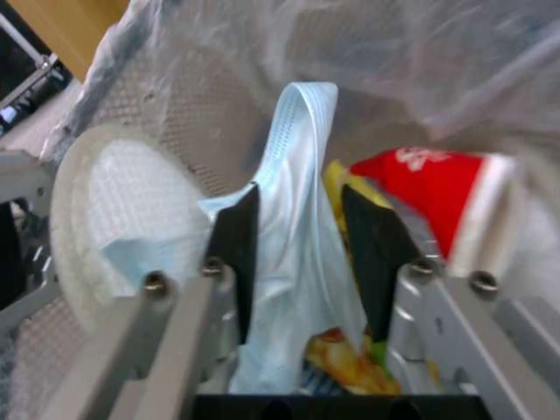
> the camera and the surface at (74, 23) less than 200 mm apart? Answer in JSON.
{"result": false}
